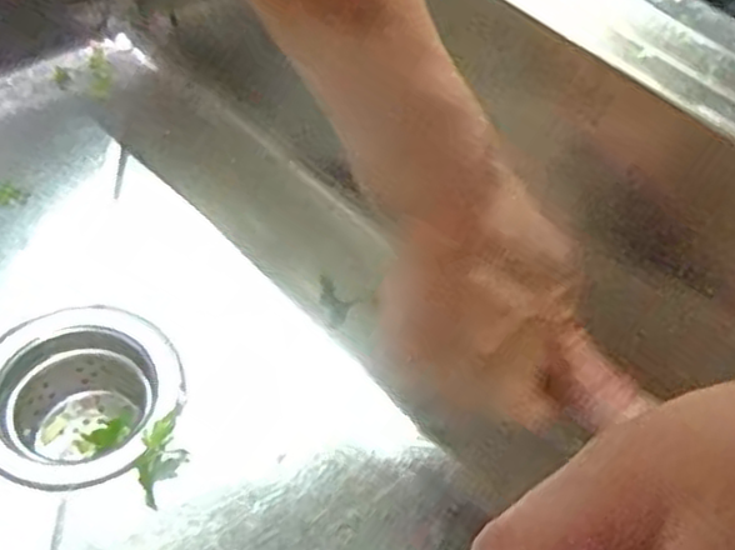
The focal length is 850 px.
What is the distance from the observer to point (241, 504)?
422 millimetres

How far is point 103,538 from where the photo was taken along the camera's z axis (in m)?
0.406

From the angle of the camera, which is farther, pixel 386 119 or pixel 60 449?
pixel 60 449

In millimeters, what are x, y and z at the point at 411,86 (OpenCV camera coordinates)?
(18, -75, 343)

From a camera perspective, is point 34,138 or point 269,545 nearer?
point 269,545

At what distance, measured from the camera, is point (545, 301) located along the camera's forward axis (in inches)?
14.03

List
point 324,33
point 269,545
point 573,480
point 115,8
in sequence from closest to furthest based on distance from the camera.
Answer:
1. point 573,480
2. point 324,33
3. point 269,545
4. point 115,8

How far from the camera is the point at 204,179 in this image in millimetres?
574

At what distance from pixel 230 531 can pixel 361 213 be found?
8.82 inches

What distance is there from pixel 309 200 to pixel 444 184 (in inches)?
8.97

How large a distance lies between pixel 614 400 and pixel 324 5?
0.665 ft

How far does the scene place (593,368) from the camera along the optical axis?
364 millimetres

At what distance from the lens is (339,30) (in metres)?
0.341

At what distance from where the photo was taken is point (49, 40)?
1.984 feet

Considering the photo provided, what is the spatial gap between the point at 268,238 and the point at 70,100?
186 millimetres

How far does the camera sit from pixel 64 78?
60.6 cm

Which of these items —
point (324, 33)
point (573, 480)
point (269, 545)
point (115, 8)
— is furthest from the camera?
point (115, 8)

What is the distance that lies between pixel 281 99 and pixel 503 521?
0.418 meters

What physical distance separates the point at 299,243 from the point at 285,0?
218 millimetres

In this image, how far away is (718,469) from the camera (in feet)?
0.635

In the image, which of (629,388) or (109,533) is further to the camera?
(109,533)

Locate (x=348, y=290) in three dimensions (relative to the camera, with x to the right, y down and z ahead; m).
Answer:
(-0.012, 0.009, 0.510)

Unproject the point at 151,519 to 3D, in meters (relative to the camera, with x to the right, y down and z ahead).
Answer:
(-0.106, 0.120, 0.413)
